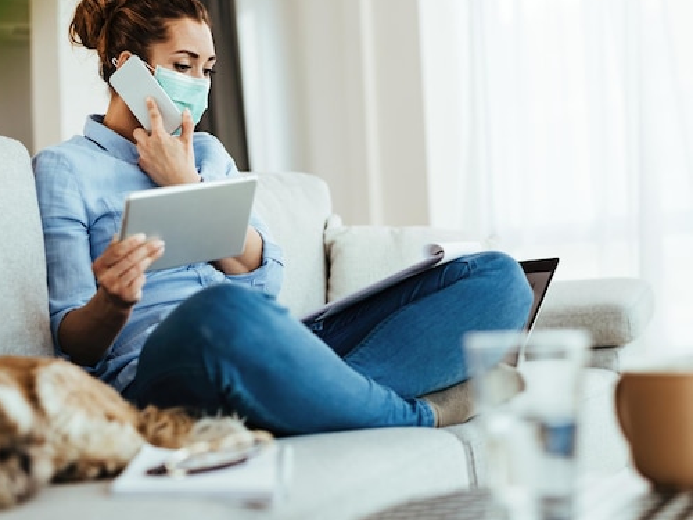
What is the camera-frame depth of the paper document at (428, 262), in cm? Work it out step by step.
Opposite edges: (301, 320), (480, 243)
Real size across the view ≈ 32.2 cm
Size in the image = √((480 - 301)² + (320 - 243)²) = 195 px
Focal length ≈ 1000 px
Depth = focal length · real size / size in the image = 1000 · 32.2 / 195 = 165.1 cm
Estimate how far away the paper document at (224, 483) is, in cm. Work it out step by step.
Opposite edges: (112, 481), (289, 480)
Real size across the view ≈ 17.6 cm
Size in the image = √((289 - 112)² + (481 - 480)²) = 177 px
Depth = focal length · real size / size in the image = 1000 · 17.6 / 177 = 99.4 cm
